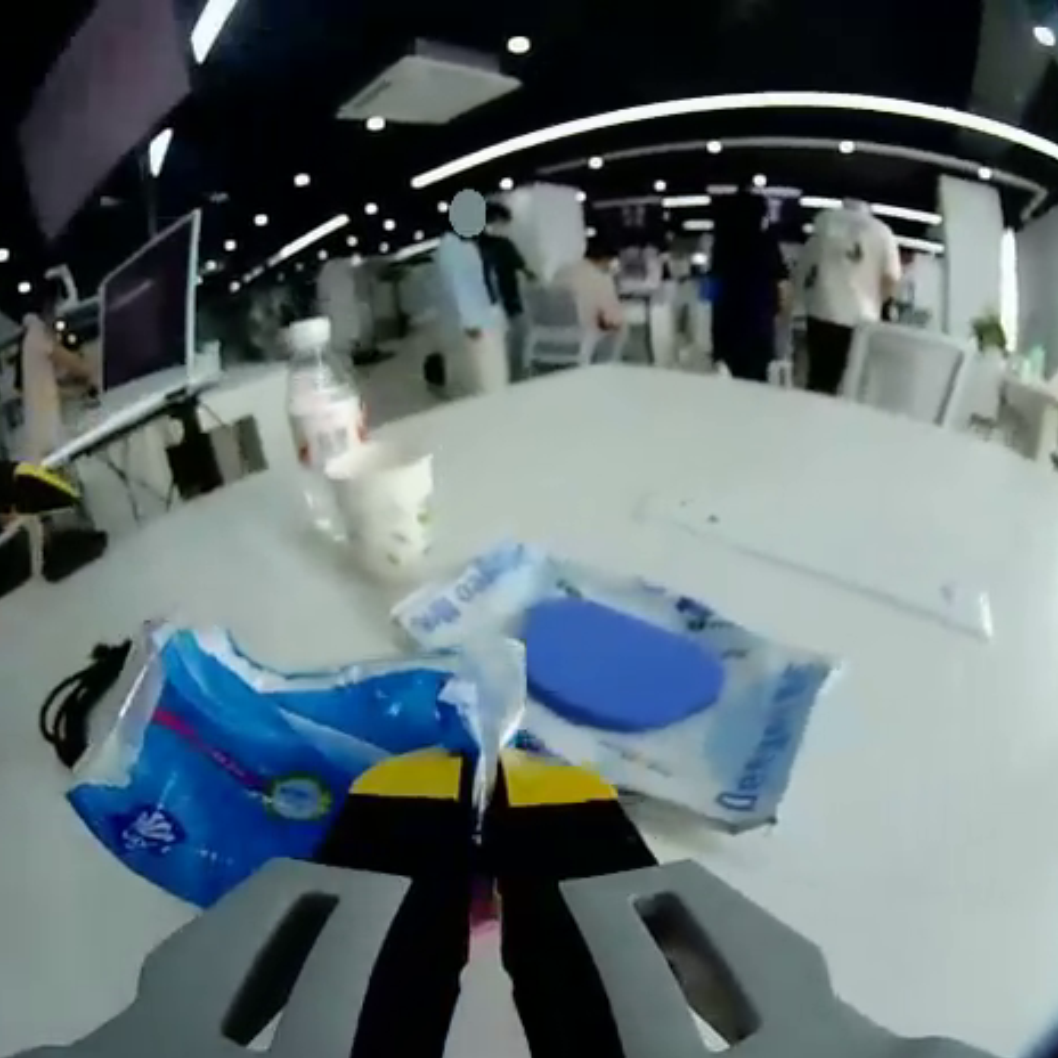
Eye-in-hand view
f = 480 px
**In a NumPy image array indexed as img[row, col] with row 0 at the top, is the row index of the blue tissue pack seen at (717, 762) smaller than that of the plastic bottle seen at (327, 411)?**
no

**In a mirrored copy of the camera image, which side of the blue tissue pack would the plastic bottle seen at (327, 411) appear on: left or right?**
right

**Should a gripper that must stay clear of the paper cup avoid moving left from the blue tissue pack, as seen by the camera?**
yes

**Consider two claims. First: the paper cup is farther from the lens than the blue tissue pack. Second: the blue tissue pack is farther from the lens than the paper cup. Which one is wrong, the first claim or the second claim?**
the second claim

